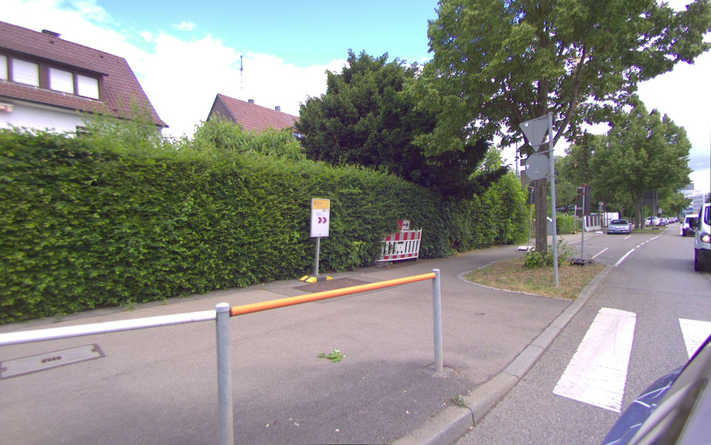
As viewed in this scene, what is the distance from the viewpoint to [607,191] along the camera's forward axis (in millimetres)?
45522

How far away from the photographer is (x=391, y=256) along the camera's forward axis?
11.3 m

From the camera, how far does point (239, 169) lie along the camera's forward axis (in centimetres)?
708

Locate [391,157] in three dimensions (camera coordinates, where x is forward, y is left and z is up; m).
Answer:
(14.69, -1.61, 2.35)

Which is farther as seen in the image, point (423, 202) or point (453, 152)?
point (453, 152)

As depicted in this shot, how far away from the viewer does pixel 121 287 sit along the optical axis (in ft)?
19.2

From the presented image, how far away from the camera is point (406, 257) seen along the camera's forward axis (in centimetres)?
1215

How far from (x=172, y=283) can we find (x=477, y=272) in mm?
7211

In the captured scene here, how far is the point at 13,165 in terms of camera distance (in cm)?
494

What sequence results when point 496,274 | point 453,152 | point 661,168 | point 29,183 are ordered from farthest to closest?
point 661,168
point 453,152
point 496,274
point 29,183

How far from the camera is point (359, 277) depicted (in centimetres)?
856

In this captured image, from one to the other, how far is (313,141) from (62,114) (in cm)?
1087

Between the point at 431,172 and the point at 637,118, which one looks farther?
the point at 637,118

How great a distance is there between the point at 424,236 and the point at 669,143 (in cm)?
3660

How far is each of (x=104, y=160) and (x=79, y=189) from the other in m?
0.58

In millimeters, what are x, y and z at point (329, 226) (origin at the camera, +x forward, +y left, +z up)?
(8499, 490, -185)

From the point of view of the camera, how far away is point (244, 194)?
7.28 m

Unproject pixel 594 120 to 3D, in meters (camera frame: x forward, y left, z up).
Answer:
(12.22, -8.11, 3.13)

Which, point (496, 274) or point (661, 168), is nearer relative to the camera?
point (496, 274)

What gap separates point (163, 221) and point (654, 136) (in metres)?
46.2

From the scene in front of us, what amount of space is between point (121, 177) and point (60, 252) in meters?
1.34

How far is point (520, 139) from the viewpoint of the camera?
39.4 feet

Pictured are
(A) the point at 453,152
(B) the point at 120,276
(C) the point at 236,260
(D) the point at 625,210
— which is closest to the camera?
(B) the point at 120,276
